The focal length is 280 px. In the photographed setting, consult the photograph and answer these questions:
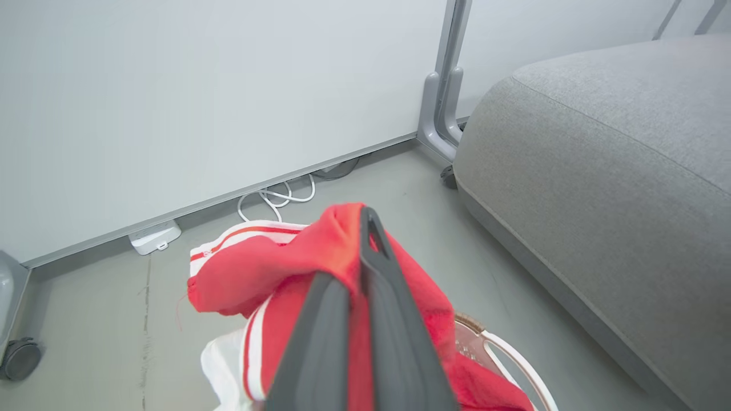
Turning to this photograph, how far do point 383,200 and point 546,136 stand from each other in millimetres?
395

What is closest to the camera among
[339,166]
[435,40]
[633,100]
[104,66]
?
[633,100]

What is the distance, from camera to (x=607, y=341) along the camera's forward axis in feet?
1.280

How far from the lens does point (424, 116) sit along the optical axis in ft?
2.501

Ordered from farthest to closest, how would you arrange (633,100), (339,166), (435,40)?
(339,166)
(435,40)
(633,100)

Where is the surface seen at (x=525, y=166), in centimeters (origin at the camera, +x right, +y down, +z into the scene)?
(24.2, -4.7, 42.5)

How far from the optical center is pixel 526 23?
0.715 meters

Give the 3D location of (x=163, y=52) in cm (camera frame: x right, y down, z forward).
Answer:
(-30.5, -21.8, 40.5)

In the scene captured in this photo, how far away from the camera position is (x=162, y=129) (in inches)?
18.59

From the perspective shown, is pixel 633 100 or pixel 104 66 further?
pixel 104 66

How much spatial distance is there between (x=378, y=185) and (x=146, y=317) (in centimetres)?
56.4

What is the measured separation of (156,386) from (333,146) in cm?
55.6

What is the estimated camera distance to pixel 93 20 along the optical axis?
344 mm

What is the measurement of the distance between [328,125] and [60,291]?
0.651 meters

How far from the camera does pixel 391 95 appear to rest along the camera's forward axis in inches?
26.25

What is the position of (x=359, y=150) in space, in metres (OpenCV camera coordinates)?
(-0.018, -0.122, 0.727)

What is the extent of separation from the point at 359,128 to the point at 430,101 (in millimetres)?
210

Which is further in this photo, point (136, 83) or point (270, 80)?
point (270, 80)

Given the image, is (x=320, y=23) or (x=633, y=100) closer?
(x=633, y=100)

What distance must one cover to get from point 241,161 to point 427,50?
0.482m

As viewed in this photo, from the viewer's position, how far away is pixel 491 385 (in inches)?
10.84

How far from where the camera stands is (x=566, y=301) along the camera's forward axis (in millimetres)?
439

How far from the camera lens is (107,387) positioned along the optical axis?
0.419 m
